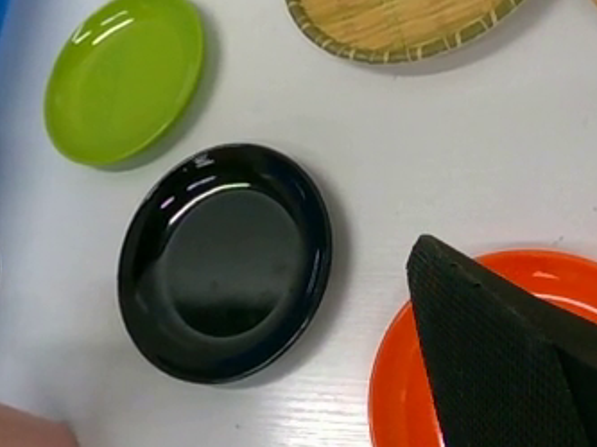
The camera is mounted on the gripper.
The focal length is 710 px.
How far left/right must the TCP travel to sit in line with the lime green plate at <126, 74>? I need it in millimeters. Roughly 75 millimeters to the left for the lime green plate at <126, 74>.
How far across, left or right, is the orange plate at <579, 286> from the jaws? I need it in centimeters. Estimate: 17.2 centimeters to the right.
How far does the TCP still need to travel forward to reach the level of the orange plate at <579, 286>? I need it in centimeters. Roughly 8.7 centimeters ahead of the tips.
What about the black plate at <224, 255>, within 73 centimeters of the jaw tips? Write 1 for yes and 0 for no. 1
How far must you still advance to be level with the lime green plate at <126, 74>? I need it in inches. 12.8 inches along the approach axis.
